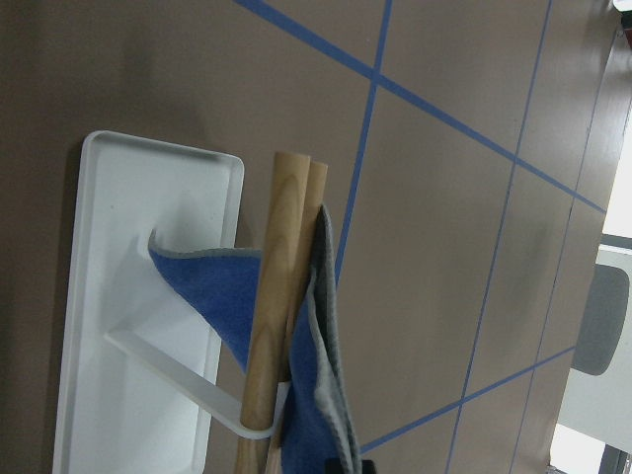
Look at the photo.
Prompt: Point to the towel, then give the depth in mm.
Response: (212, 290), 253 mm

Prompt: how far away is the spot at (224, 263) from the camera in this shot
(in mm) Number only.
Response: 241

Prompt: Work out how far the dowels at pixel (277, 297) is from the camera's viewpoint. (in mm) Number only.
Response: 190

